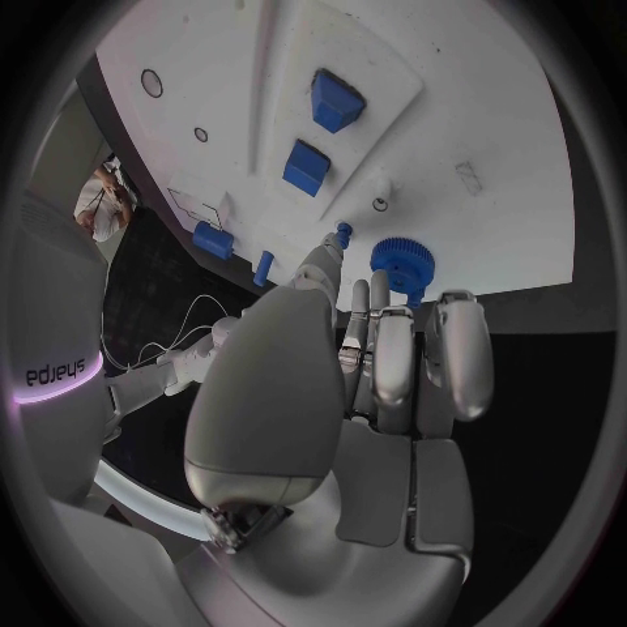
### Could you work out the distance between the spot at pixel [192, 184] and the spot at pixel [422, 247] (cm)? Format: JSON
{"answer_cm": 22.3}

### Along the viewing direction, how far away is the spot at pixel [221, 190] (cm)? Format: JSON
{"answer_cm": 15.2}

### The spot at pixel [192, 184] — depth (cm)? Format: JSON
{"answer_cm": 14.4}

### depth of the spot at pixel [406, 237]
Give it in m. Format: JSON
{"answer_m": 0.116}

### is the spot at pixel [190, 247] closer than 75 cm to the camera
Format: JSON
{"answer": true}

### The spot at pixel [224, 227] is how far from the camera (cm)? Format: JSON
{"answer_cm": 23.6}

